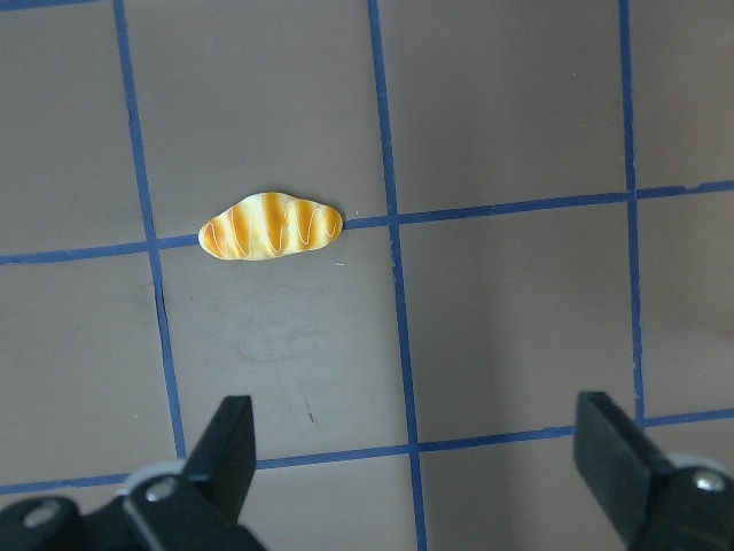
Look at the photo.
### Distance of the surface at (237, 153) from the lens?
Somewhere near 20.6 inches.

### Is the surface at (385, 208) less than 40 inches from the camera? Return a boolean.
true

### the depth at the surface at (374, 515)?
22.6 inches or so.

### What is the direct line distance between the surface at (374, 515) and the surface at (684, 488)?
About 20.8 inches apart.

